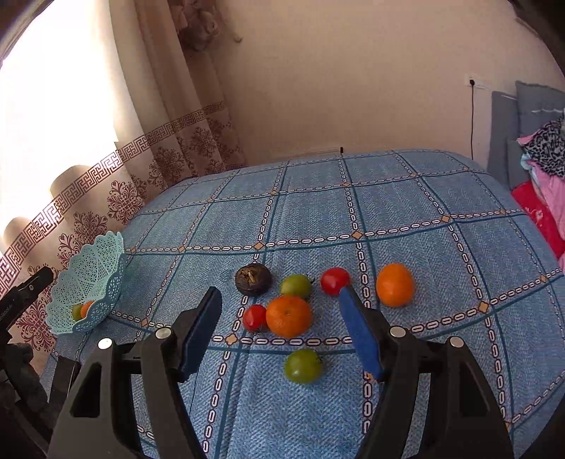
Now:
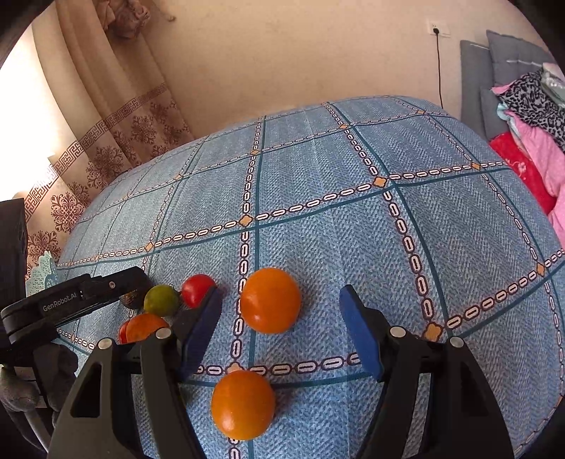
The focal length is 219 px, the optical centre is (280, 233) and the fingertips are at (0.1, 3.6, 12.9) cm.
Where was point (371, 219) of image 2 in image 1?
[443, 242]
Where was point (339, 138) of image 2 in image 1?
[412, 184]
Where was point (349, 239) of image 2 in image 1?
[431, 252]
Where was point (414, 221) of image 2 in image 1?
[467, 245]
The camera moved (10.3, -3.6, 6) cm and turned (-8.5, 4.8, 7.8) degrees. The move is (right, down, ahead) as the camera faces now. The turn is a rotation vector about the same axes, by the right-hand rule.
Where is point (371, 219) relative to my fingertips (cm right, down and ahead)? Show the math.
Same point in image 1: (443, 242)
Lens distortion: too large to triangulate
Depth ≈ 16.0 cm
Right of the camera ≈ 7.2 cm
Down from the camera ≈ -1.0 cm
From the fingertips = (right, down, depth) - fingertips = (7.2, -1.0, 16.0) - (0.1, 3.6, 12.9) = (7.1, -4.6, 3.1) cm
Between the fingers? no
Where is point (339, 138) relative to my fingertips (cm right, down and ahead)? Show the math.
Same point in image 1: (412, 184)
Lens distortion: too large to triangulate
Depth ≈ 24.6 cm
Right of the camera ≈ 7.4 cm
Down from the camera ≈ -11.8 cm
From the fingertips = (right, down, depth) - fingertips = (7.4, -11.8, 24.6) - (0.1, 3.6, 12.9) = (7.3, -15.4, 11.7) cm
Between the fingers? no
